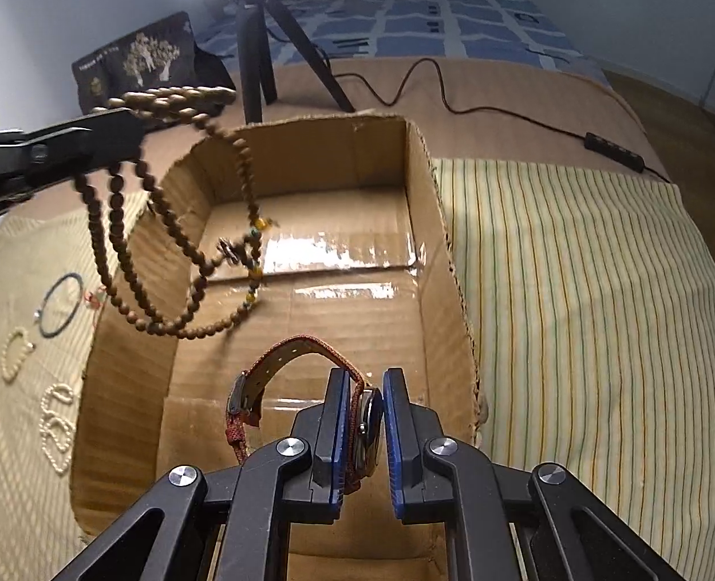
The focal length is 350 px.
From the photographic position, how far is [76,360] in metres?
0.211

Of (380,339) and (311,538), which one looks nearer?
(311,538)

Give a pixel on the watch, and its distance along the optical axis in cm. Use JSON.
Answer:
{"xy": [367, 423], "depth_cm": 10.9}

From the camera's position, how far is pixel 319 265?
220mm

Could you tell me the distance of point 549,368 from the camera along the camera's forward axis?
172mm

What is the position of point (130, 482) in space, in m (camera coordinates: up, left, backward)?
(-0.103, 0.123, -0.139)

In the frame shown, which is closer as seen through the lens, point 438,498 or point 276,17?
point 438,498

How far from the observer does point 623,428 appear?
14.7 cm

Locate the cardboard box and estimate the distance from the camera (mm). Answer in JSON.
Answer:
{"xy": [434, 228], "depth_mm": 170}

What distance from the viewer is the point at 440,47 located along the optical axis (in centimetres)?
44.9

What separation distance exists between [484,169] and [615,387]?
19.1 centimetres

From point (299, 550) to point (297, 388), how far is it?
8.7 cm

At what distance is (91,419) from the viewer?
12.8 cm

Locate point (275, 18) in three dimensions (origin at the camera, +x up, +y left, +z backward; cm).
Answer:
(24.5, 7.6, -24.2)

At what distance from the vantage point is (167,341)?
0.195 metres

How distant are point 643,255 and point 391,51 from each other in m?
0.450

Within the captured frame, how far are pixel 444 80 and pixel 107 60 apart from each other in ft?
1.444

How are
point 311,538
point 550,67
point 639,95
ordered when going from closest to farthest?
point 311,538 → point 550,67 → point 639,95

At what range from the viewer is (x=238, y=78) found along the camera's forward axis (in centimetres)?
43.8
